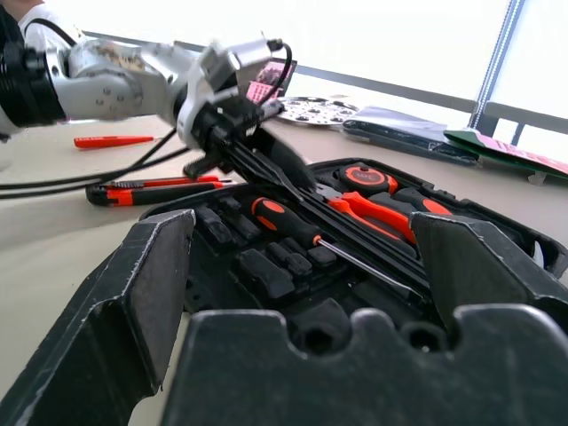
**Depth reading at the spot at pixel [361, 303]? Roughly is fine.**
0.24m.

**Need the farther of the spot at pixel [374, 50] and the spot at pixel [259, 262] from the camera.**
The spot at pixel [374, 50].

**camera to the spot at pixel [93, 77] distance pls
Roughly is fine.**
0.28m.

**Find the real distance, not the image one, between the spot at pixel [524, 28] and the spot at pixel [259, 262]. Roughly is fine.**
0.83m.

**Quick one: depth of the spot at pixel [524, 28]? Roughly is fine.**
0.73m.

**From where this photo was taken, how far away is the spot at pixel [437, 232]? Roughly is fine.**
0.09m.

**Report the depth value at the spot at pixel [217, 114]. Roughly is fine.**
0.29m.

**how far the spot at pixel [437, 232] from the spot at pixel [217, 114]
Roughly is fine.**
0.24m.

